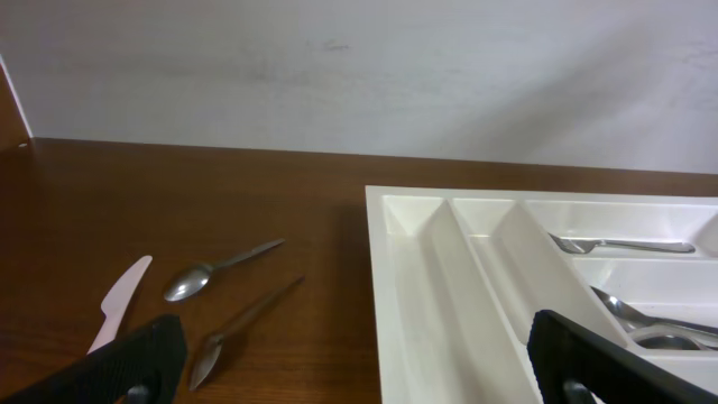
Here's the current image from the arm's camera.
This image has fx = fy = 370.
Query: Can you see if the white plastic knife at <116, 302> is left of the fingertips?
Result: yes
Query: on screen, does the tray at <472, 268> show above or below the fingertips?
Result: above
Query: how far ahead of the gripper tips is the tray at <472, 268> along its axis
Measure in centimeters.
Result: 19.7
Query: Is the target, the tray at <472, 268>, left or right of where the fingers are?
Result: right
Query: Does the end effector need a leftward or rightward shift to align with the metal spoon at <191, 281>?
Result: left
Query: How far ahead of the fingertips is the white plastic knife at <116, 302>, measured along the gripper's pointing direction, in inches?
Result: 6.8
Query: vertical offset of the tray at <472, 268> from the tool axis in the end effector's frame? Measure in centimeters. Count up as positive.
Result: -12.5
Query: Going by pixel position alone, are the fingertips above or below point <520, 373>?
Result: above
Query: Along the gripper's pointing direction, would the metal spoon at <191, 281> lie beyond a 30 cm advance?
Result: no
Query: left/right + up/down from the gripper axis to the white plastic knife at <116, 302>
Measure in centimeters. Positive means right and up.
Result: [-21.3, -14.4]
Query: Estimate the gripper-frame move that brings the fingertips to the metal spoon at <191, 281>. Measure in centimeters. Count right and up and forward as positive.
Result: [-15.2, -13.5, 19.1]
